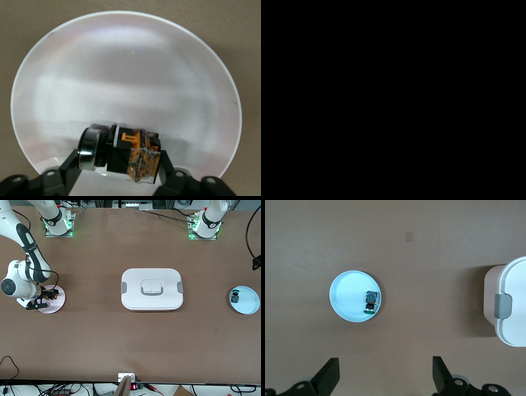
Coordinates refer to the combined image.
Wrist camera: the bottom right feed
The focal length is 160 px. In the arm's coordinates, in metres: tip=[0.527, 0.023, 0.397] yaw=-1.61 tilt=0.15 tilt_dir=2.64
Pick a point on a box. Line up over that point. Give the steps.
Box: pixel (513, 308)
Spot straight below the gripper: (401, 292)
Error right in the image ≈ 0.288 m
Error up in the image ≈ -0.017 m
Image right, in the arm's axes = (cos(yaw), sin(yaw)) = (cos(-1.61), sin(-1.61)) = (-0.039, -0.999)
Image up, in the arm's axes = (-sin(yaw), cos(yaw)) = (0.999, -0.039)
Move = error right × image right + error up × image up = 0.288 × (-0.039, -0.999) + (-0.017) × (0.999, -0.039) = (-0.028, -0.287) m
Target = tip + move = (0.527, 0.023) + (-0.028, -0.287) = (0.499, -0.264) m
Distance to move = √((-0.028)² + (-0.287)²) = 0.288 m
Lined up to begin with (within 0.02 m)? 0.288 ≥ 0.02, so no
